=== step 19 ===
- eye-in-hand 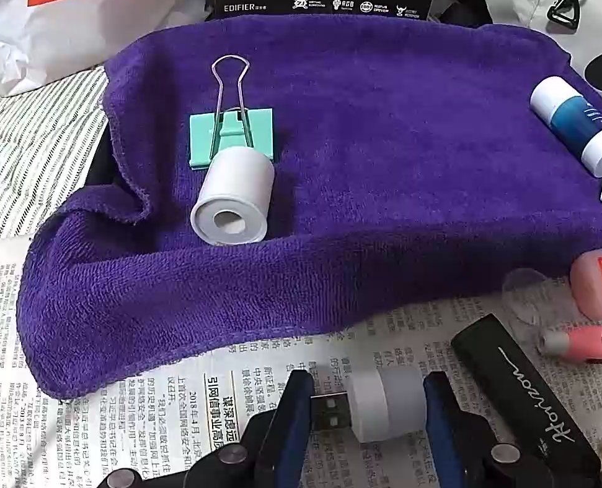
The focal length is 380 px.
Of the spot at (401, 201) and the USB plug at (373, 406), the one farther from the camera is the spot at (401, 201).
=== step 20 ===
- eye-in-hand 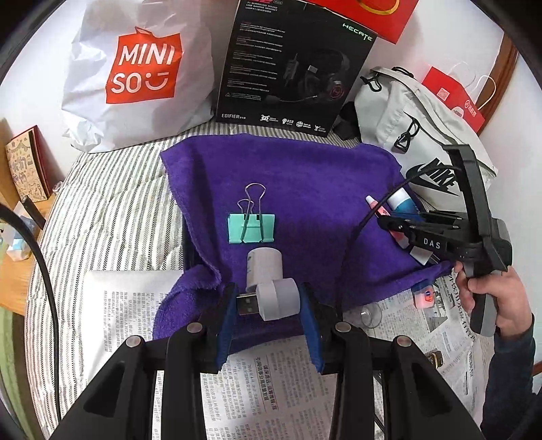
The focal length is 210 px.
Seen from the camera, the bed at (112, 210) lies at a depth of 18 cm.
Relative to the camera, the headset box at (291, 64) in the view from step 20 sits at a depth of 23 cm.
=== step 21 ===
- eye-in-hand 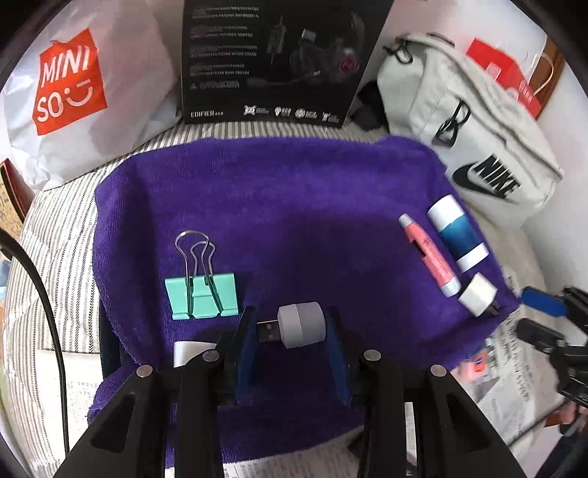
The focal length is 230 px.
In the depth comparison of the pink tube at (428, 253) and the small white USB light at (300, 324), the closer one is the small white USB light.
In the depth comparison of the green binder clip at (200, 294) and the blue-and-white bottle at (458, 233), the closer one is the green binder clip.
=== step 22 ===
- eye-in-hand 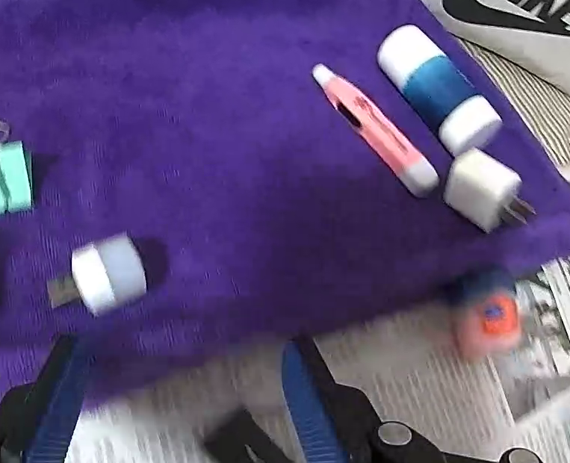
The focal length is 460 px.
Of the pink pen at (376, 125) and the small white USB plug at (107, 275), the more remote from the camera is the pink pen.
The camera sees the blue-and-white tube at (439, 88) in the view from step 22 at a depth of 23 cm.
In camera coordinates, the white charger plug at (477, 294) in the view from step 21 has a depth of 15 cm.
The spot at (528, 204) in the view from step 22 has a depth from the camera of 21 cm.
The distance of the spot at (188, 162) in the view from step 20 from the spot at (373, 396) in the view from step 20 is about 22 cm.
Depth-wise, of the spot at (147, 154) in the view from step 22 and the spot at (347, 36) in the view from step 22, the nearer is the spot at (147, 154) in the view from step 22.
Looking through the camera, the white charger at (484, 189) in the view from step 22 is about 20 cm away.
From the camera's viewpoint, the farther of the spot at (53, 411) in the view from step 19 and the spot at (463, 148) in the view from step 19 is the spot at (463, 148) in the view from step 19.
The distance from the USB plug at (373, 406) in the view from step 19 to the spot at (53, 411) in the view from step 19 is 12 cm.
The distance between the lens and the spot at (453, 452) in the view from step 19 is 7 cm.
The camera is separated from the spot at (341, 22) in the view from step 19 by 24 cm.
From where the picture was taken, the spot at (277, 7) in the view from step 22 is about 27 cm away.
